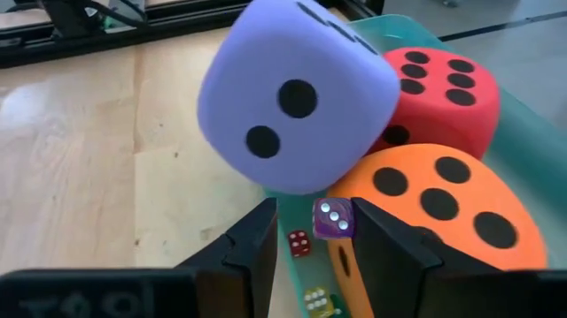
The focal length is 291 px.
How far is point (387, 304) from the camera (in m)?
0.075
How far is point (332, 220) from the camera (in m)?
0.101
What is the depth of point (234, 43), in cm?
11.7
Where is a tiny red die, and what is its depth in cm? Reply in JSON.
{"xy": [300, 242], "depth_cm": 19.6}
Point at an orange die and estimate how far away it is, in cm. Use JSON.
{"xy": [443, 212], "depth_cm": 12.8}
